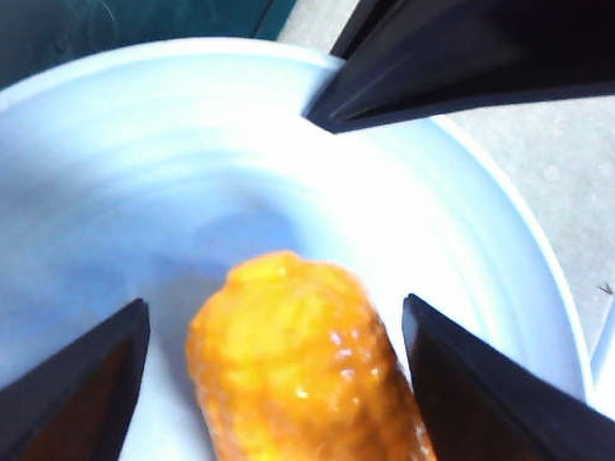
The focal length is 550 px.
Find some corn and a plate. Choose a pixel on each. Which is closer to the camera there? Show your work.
Corn: pixel (299, 385), depth ≈ 10.4 cm
Plate: pixel (62, 239), depth ≈ 15.1 cm
Comparison: 10.4 < 15.1
Answer: corn
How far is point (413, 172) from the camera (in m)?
0.163
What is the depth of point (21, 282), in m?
0.147
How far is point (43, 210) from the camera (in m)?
0.142
